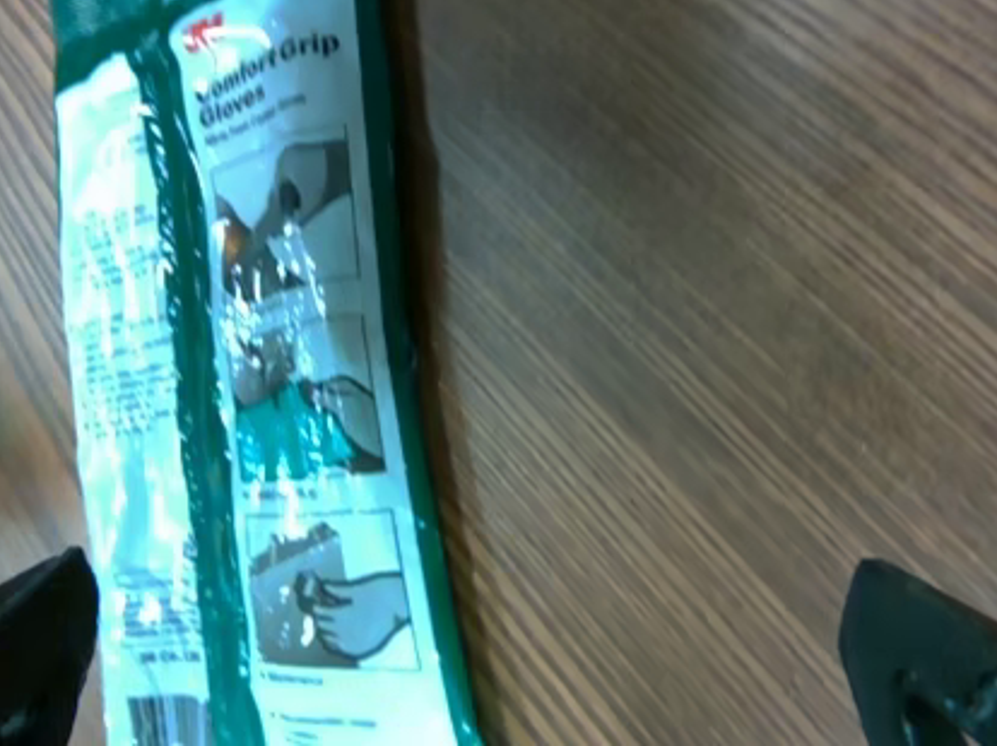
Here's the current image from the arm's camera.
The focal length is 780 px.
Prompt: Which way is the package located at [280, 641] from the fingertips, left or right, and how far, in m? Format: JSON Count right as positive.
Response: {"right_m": -0.049}

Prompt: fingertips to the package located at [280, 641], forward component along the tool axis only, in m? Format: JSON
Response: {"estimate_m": 0.077}

